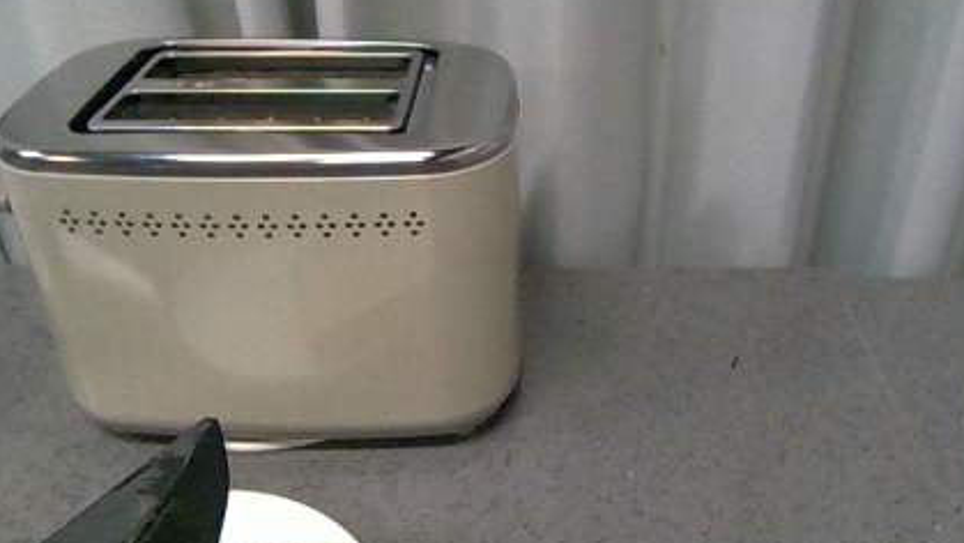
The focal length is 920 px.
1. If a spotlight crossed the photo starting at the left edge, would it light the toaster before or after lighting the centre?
before
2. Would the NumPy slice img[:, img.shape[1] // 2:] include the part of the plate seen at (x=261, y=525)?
no
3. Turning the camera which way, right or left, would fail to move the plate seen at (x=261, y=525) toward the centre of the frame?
right
